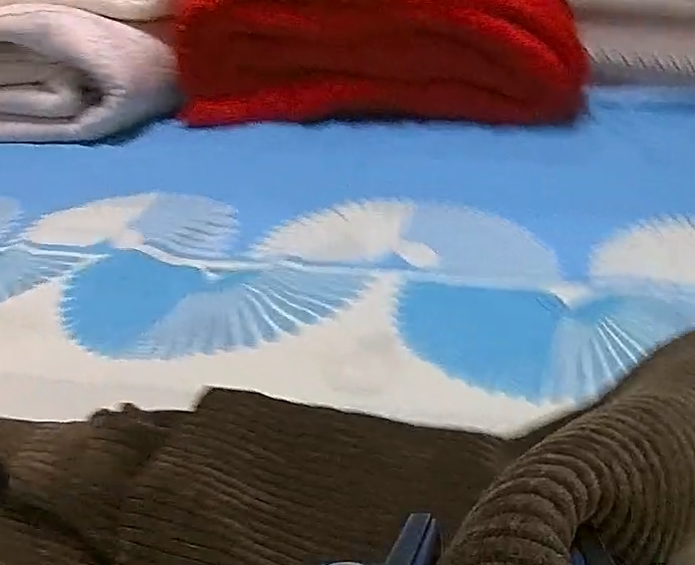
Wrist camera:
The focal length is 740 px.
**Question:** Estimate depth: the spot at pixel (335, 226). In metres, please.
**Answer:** 0.688 m

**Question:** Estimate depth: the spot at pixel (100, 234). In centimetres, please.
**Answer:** 72.5 cm

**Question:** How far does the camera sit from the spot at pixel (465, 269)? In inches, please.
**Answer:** 23.3 in

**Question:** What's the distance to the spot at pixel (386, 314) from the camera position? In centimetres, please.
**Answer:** 53.9 cm

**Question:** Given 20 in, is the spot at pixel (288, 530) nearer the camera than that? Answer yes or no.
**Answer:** yes

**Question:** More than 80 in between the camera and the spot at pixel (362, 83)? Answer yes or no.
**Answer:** no

